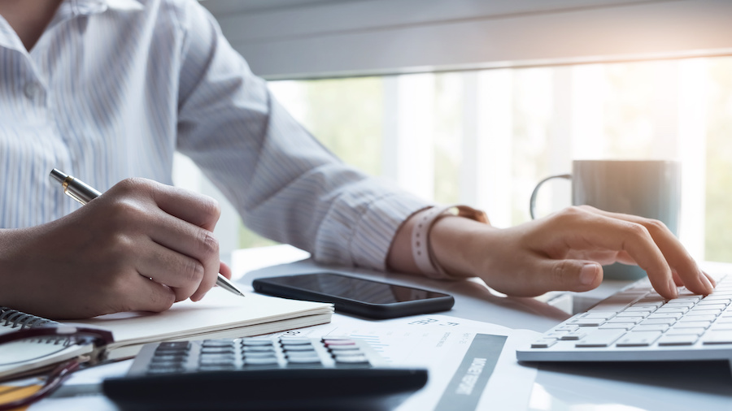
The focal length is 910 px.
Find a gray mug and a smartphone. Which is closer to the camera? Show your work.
Gray mug: pixel (625, 194), depth ≈ 66.9 cm
Smartphone: pixel (356, 295), depth ≈ 56.8 cm
Comparison: 56.8 < 66.9
Answer: smartphone
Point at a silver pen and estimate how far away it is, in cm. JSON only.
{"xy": [91, 194], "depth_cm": 54.1}
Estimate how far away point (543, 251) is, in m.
0.594
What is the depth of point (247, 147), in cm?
81.9
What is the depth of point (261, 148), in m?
0.812
